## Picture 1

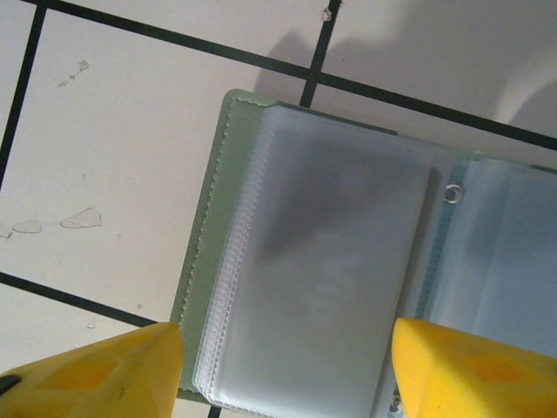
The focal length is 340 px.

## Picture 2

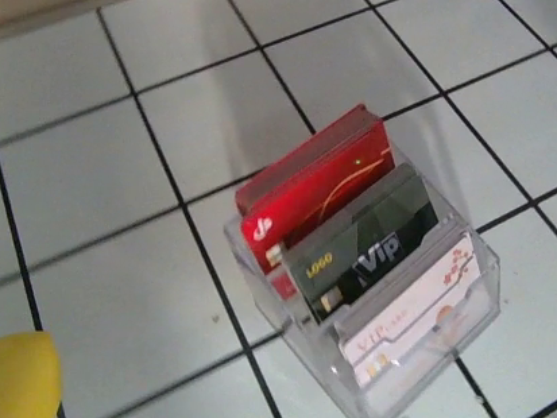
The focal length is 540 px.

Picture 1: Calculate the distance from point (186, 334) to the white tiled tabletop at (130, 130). around 7.3 cm
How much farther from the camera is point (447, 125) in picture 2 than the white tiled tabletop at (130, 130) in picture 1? 24.1 cm
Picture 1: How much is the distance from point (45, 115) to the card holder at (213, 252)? around 8.0 cm
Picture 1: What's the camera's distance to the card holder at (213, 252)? around 11.1 cm
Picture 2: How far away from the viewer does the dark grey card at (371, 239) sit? around 27.1 cm
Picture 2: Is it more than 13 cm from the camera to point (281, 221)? yep
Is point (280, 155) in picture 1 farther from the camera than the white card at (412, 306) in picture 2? nope
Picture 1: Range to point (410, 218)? around 10.6 cm
